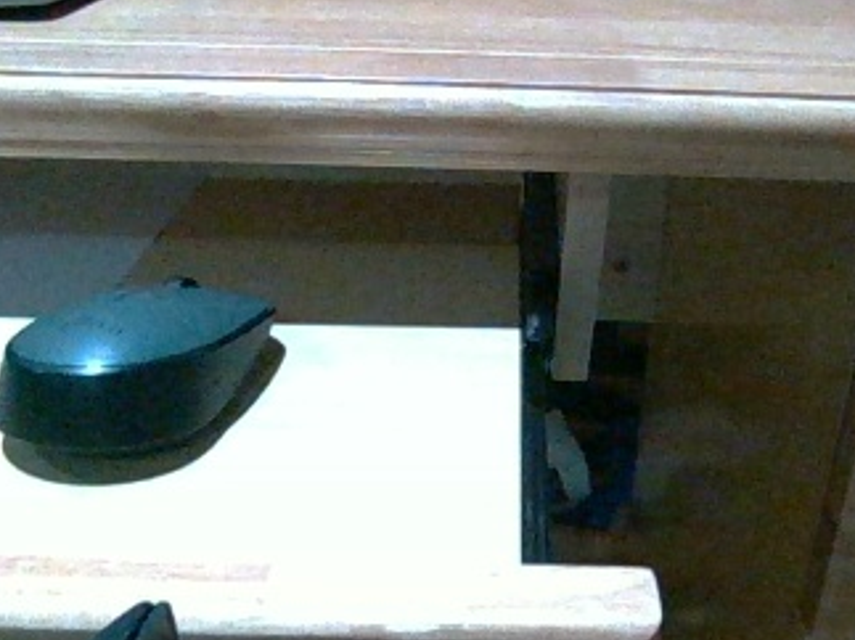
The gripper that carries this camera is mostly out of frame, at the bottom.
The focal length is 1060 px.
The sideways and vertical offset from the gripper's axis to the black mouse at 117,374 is 10 cm left and 6 cm down.
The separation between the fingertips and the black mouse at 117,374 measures 20 cm.
